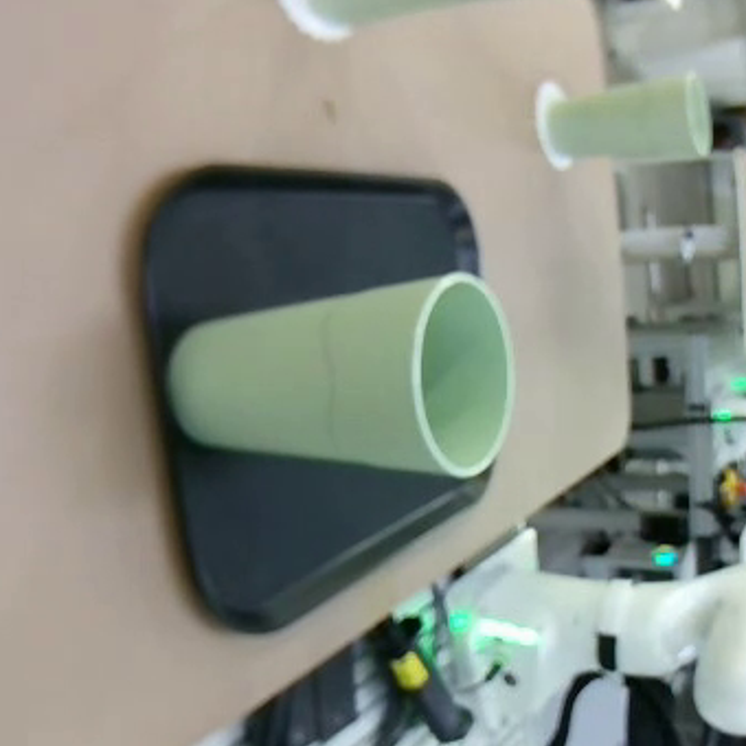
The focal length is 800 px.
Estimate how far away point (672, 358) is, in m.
2.23
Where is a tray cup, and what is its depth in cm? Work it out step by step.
Position in the image: (341, 371)
Edges: (327, 299), (358, 463)
Apparent span = sqrt((358 - 327)^2 + (463 - 299)^2) = 167 px
True span ≈ 7.3 cm
Depth = focal length * true span / apparent span = 800 * 7.3 / 167 = 35.0 cm
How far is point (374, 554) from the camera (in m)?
0.55
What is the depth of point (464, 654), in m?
0.94
